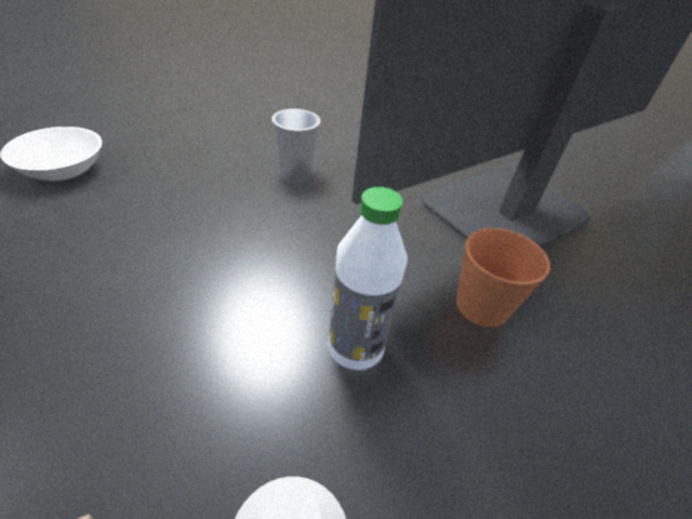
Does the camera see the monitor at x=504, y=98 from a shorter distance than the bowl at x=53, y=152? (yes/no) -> yes
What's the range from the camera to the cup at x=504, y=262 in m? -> The depth of the cup at x=504, y=262 is 0.479 metres.
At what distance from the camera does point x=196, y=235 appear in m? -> Point x=196, y=235 has a depth from the camera of 0.535 metres.
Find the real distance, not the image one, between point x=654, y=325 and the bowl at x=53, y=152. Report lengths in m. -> The direct distance between point x=654, y=325 and the bowl at x=53, y=152 works out to 0.854 metres.
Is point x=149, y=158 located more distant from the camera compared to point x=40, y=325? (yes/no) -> yes
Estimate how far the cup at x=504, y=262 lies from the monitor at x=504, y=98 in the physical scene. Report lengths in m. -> The straight-line distance between the monitor at x=504, y=98 and the cup at x=504, y=262 is 0.182 metres.
